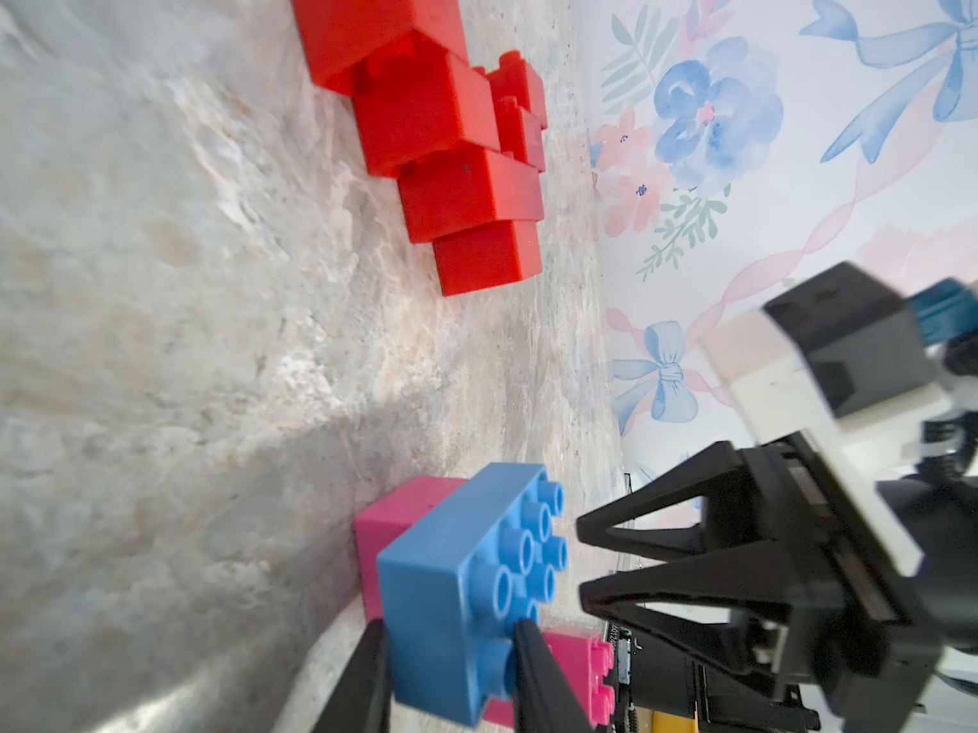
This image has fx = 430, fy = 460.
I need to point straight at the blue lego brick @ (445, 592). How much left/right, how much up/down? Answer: The in-plane displacement between the gripper axis and the blue lego brick @ (445, 592) amounts to 0.1 inches to the left and 0.8 inches up.
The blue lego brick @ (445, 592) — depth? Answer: From the viewpoint of this photo, the blue lego brick @ (445, 592) is 3.1 inches away.
